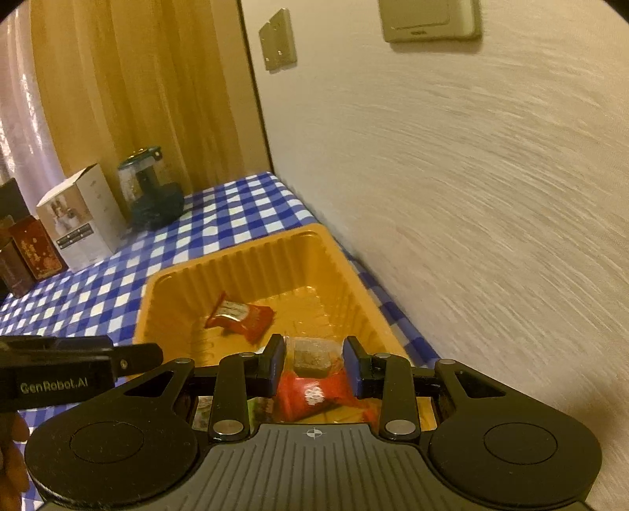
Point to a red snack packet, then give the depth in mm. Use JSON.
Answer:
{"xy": [240, 316], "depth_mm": 291}

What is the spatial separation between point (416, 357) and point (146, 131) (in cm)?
68.3

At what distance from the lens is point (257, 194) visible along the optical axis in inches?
23.52

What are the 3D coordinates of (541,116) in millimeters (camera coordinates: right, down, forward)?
(103, -70, 88)

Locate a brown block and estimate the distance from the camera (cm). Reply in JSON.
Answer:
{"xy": [312, 355], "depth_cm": 13.3}

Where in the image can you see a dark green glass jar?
[153,196]

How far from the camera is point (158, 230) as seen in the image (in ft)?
1.836

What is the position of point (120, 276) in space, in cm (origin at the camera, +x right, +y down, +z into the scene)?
(-35.1, 0.9, 45.2)

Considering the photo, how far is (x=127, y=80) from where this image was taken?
0.449 meters

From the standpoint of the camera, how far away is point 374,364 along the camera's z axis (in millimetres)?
97

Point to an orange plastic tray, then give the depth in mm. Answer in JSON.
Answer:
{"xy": [235, 259], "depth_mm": 321}

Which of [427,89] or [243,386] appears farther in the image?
[427,89]

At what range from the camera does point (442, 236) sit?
199 millimetres

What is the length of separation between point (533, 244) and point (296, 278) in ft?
0.859

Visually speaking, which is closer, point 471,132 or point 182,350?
point 471,132

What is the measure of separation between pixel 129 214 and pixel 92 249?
0.157 m

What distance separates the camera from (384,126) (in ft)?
0.706

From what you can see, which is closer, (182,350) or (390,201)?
(390,201)

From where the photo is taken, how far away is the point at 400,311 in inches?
11.88

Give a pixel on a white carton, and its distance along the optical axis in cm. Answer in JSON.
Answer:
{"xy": [80, 218], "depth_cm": 45.1}

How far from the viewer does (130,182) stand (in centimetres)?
48.1

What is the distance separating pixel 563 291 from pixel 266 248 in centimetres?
28.4
